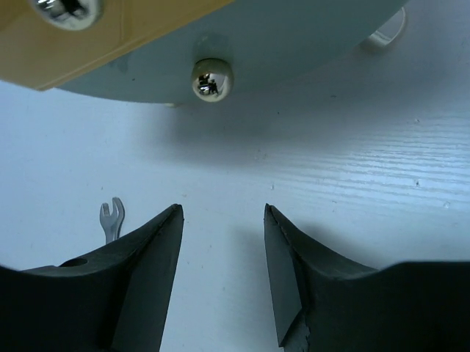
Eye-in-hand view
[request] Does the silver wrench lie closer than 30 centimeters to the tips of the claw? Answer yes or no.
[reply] yes
